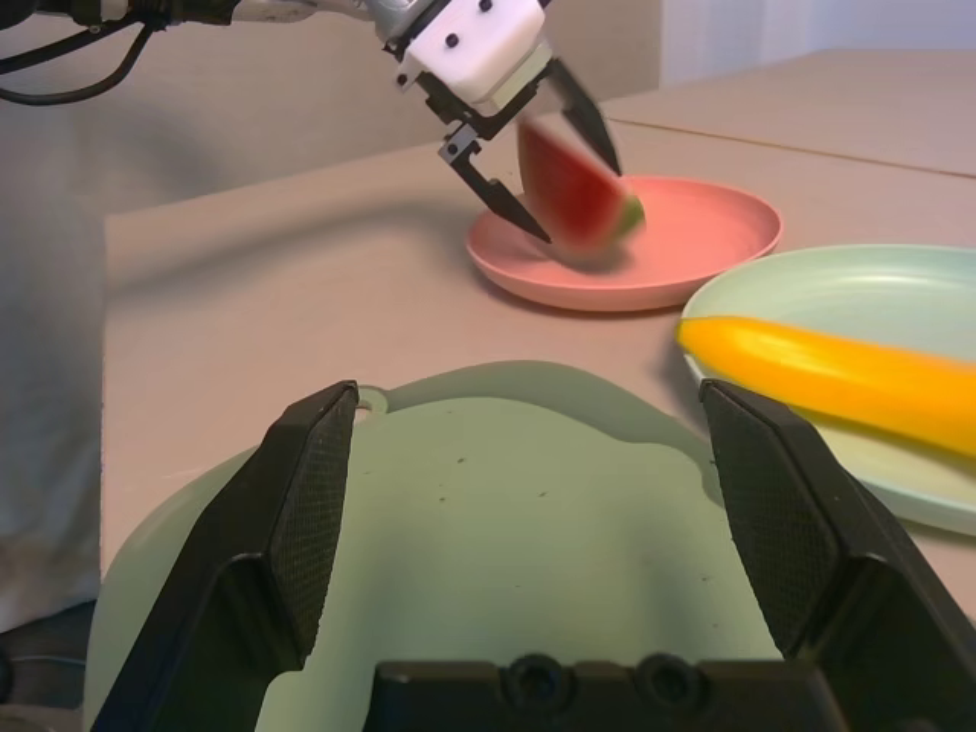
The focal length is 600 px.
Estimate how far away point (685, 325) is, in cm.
24.8
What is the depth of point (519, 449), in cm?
24.4
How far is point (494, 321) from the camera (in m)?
0.341
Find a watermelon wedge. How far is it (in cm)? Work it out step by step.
Pixel: (584, 206)
Opposite edges: (519, 138), (617, 244)
Apparent size = sqrt((617 - 519)^2 + (244 - 138)^2) = 144 px
Physical size: about 8.6 cm
Distance = focal length * physical size / apparent size = 600 * 8.6 / 144 = 35.8 cm
